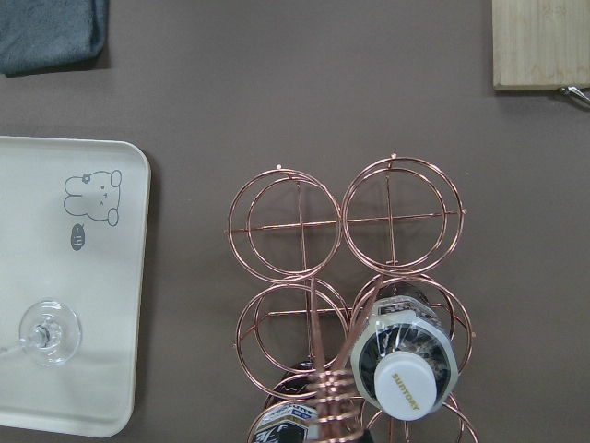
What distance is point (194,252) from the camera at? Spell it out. forty-five centimetres
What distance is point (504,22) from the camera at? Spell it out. forty-two centimetres
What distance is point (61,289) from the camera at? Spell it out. forty-six centimetres
